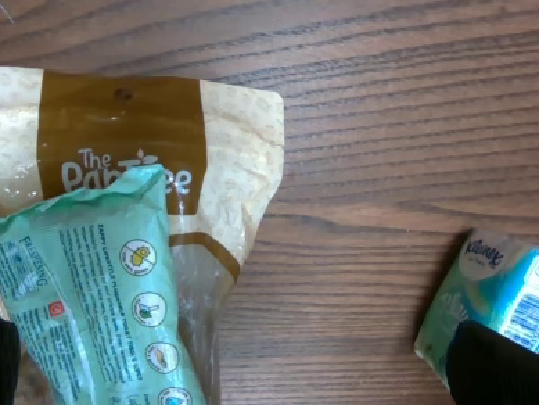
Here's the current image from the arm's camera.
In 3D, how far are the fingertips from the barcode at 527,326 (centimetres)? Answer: It measures 16.3 cm.
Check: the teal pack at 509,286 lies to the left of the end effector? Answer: No.
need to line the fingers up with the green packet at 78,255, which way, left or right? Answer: The answer is left.
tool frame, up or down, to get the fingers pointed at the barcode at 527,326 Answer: In the gripper frame, the vertical direction toward the barcode at 527,326 is down.
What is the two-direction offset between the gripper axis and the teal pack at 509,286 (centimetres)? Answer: In gripper coordinates, pointing the fingers straight at the teal pack at 509,286 calls for a shift of 12.2 cm to the right and 5.4 cm down.
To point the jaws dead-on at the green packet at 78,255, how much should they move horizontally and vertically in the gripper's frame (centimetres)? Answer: Go 5.2 cm to the left and 2.1 cm down.
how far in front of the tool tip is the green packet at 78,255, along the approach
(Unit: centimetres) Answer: Around 6.0 cm to go.
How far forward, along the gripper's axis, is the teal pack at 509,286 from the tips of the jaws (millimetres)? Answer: The teal pack at 509,286: 84 mm.
